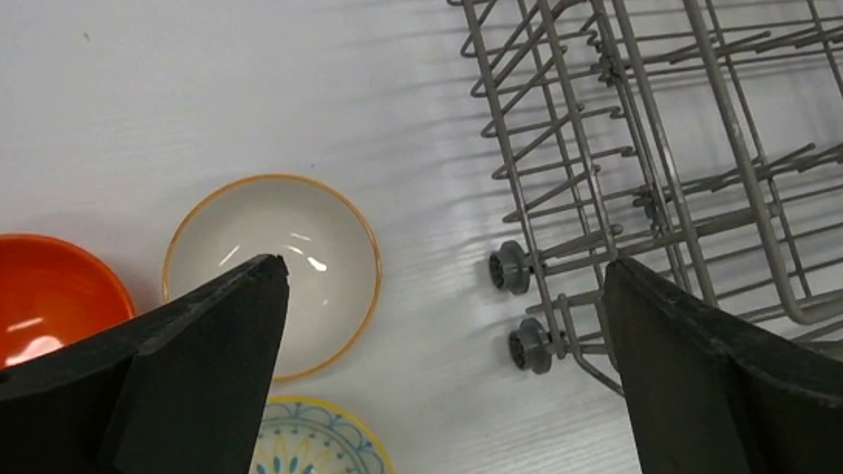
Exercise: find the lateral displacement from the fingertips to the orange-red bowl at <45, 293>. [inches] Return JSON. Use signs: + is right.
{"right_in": -8.4}
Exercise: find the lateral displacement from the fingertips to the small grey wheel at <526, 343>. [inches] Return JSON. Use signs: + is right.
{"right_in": 1.6}
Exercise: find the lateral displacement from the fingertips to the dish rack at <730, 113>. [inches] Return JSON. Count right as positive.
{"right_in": 3.7}
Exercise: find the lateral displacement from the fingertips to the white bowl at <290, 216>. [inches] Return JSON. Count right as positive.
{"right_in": -4.1}
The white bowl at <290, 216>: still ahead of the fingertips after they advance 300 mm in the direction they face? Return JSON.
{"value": false}
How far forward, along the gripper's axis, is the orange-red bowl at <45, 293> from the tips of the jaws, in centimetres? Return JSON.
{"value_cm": 7.7}
